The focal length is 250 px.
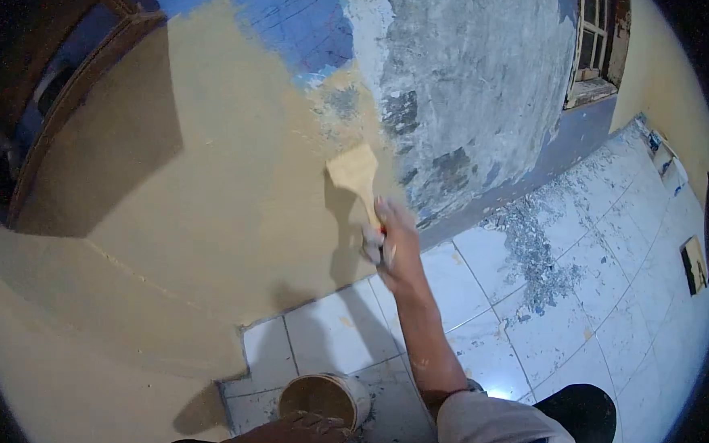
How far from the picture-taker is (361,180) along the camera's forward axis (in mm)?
362

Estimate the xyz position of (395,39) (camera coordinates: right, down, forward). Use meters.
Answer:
(0.056, -0.241, 0.262)

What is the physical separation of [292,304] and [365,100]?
2.067ft

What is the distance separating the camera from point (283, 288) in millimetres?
661

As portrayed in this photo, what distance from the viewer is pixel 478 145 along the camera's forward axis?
47.9 centimetres

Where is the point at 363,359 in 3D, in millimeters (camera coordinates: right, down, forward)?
(27, 378, 609)

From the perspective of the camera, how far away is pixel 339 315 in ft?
2.300

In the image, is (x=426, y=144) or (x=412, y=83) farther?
(x=426, y=144)

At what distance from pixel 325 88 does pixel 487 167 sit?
45.9 centimetres

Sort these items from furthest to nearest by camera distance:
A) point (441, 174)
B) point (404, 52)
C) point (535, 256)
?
1. point (535, 256)
2. point (441, 174)
3. point (404, 52)

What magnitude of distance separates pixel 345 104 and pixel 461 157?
0.298 metres

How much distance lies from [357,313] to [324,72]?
2.020 feet

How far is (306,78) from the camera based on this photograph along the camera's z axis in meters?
0.271

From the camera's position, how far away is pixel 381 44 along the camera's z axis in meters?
0.264

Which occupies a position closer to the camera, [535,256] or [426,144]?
[426,144]

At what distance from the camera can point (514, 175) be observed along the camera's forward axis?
24.99 inches

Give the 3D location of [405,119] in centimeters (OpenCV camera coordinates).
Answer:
(8.4, -16.5, 37.5)

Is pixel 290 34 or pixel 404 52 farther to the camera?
pixel 404 52

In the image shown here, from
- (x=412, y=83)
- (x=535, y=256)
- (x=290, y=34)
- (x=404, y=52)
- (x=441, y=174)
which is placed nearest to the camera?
(x=290, y=34)

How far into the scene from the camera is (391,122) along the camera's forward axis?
0.370 metres

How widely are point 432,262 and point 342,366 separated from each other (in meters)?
0.410

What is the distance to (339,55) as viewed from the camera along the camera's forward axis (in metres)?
0.262

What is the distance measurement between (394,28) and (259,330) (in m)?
0.855
